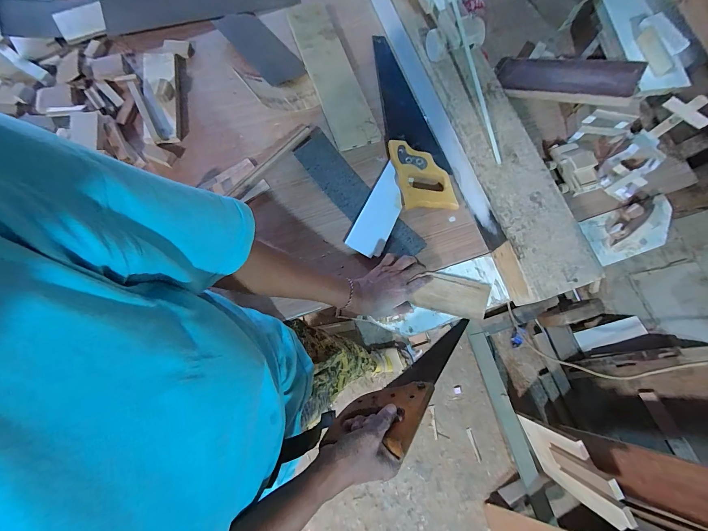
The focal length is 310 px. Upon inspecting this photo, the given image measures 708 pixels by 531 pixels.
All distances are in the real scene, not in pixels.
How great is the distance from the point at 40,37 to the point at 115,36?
14.5 centimetres

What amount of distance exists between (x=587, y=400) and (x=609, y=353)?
213mm

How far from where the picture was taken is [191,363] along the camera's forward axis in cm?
21.2

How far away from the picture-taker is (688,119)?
1.757 feet

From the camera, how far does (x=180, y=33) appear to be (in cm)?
65.8

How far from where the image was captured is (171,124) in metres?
0.57

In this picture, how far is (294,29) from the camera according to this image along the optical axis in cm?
63.5

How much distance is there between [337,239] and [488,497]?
116.7cm

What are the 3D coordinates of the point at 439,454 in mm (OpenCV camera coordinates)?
(322, 711, 1148)

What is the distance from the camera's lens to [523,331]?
122.9 centimetres

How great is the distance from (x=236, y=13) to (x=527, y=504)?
169.8 cm

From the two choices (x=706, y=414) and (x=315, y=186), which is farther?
(x=706, y=414)

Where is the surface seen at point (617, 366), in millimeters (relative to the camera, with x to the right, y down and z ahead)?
(902, 346, 1046)

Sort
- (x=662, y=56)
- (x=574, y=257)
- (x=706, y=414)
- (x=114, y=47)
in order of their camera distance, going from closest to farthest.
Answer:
(x=574, y=257) → (x=662, y=56) → (x=114, y=47) → (x=706, y=414)

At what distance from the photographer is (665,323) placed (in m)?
0.99

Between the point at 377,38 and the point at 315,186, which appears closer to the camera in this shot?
the point at 315,186

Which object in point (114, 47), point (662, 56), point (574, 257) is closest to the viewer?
point (574, 257)

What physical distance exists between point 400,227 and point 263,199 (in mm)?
256

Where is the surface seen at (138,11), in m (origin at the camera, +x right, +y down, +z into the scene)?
(-0.463, -0.547, 0.656)

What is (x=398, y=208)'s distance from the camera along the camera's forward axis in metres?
0.55

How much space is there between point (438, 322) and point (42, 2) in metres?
1.05

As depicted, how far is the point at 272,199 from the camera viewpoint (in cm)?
56.3

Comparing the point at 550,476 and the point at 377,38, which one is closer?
the point at 377,38
